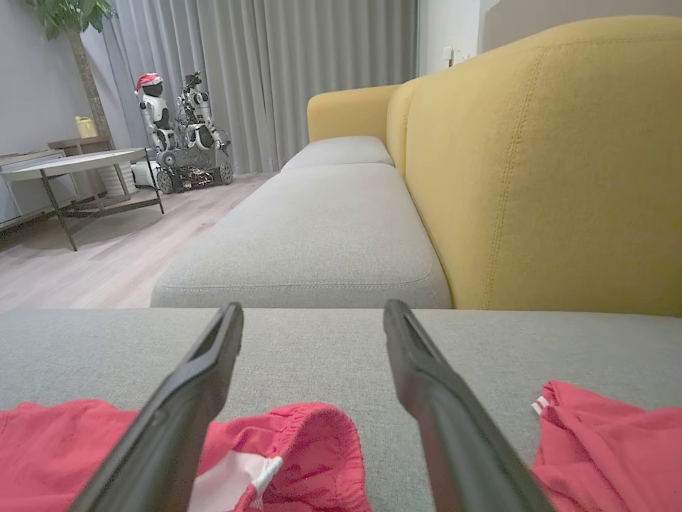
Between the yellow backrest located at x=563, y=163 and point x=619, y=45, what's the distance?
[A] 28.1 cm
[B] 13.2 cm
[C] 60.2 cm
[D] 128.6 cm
B
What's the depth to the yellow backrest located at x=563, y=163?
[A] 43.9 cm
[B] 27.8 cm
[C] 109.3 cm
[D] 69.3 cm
A
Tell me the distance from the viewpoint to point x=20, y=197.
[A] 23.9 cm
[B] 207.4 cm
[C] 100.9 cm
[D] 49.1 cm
B
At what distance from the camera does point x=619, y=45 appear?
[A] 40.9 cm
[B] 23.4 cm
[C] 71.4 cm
A
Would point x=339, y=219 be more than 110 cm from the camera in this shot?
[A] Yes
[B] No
B
